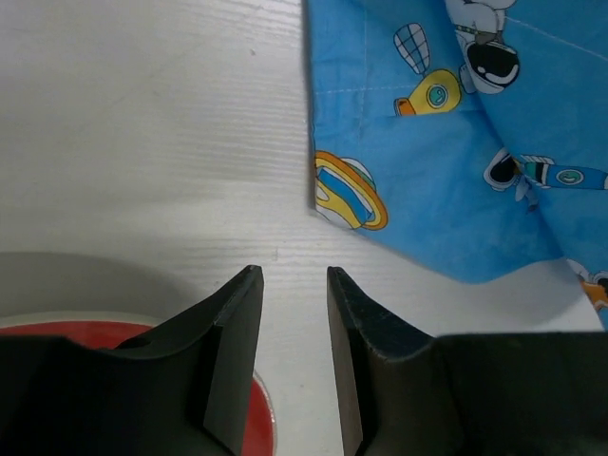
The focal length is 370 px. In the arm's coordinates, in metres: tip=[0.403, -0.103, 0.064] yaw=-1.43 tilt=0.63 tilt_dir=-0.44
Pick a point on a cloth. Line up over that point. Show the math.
Cloth: at (461, 135)
Where the gripper would land: (262, 235)
Gap right in the picture ≈ 0.111 m
Gap up in the picture ≈ 0.045 m
Picture right, in the arm's axes = (cos(yaw), sin(yaw)) = (cos(-1.43), sin(-1.43)) = (0.140, -0.990)
Picture up, in the arm's axes = (-sin(yaw), cos(yaw)) = (0.990, 0.140)
Move = gap right * picture right + gap up * picture up = 0.111 * (0.140, -0.990) + 0.045 * (0.990, 0.140) = (0.060, -0.104) m
Target = tip + move = (0.403, -0.103) + (0.060, -0.104) = (0.463, -0.207) m
Distance to move = sqrt(0.060^2 + (-0.104)^2) = 0.120 m
Already lined up (within 0.02 m)? 0.120 >= 0.02, so no
